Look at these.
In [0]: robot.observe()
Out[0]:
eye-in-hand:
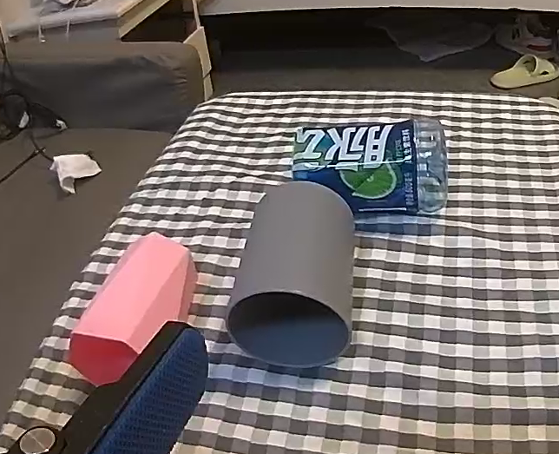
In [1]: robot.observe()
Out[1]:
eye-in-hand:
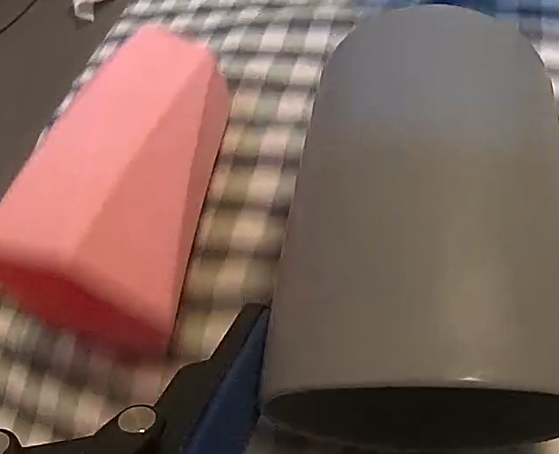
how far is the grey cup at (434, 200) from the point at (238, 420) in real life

I get 2.1 in.

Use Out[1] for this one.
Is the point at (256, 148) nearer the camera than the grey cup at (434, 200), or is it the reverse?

It's the grey cup at (434, 200).

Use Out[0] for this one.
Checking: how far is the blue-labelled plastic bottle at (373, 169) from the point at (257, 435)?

Estimated: 7.7 in.

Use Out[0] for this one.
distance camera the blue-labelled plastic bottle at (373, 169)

Maybe 14.6 in.

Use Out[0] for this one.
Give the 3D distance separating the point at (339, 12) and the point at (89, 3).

It comes to 42.7 in.

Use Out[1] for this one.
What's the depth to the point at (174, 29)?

The point at (174, 29) sits about 10.4 in away.

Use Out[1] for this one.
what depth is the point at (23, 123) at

The camera is 24.7 in from the point at (23, 123).

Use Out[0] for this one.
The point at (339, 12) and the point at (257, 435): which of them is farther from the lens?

I'd go with the point at (339, 12).

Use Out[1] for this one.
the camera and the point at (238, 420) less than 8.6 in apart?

yes

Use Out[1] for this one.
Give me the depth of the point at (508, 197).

Roughly 3.6 in from the viewpoint.

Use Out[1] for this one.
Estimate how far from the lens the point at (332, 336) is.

The camera is 3.5 in from the point at (332, 336).

